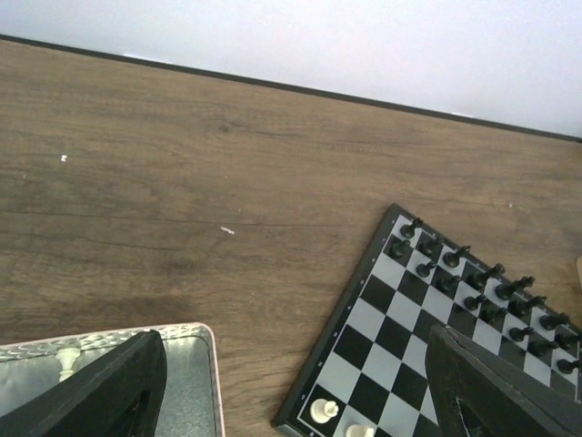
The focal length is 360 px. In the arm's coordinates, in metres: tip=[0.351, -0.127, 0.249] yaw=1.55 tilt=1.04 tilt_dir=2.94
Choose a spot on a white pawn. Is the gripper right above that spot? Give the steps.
White pawn: at (322, 410)
Where the gripper would land: (217, 415)
Offset right in the image ~ 0.085 m
Offset up in the image ~ 0.006 m
Image right, in the arm's axes = (cos(yaw), sin(yaw)) = (cos(1.55), sin(1.55)) = (0.021, 1.000)
Image up, in the arm's axes = (-sin(yaw), cos(yaw)) = (-1.000, 0.021)
Move = offset right * image right + offset up * image up = 0.085 * (0.021, 1.000) + 0.006 * (-1.000, 0.021) = (-0.004, 0.085) m
Goal = tip + move = (0.351, -0.127) + (-0.004, 0.085) = (0.347, -0.042) m
Distance to move = sqrt((-0.004)**2 + 0.085**2) = 0.085 m
Lined up (within 0.02 m)? 0.085 >= 0.02, so no
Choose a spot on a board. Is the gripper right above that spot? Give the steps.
Board: at (365, 364)
Where the gripper would land: (217, 415)
Offset right in the image ~ 0.131 m
Offset up in the image ~ 0.045 m
Image right, in the arm's axes = (cos(yaw), sin(yaw)) = (cos(1.55), sin(1.55)) = (0.021, 1.000)
Image up, in the arm's axes = (-sin(yaw), cos(yaw)) = (-1.000, 0.021)
Move = offset right * image right + offset up * image up = 0.131 * (0.021, 1.000) + 0.045 * (-1.000, 0.021) = (-0.042, 0.132) m
Goal = tip + move = (0.351, -0.127) + (-0.042, 0.132) = (0.309, 0.005) m
Distance to move = sqrt((-0.042)**2 + 0.132**2) = 0.139 m
Lined up (within 0.02 m)? 0.139 >= 0.02, so no
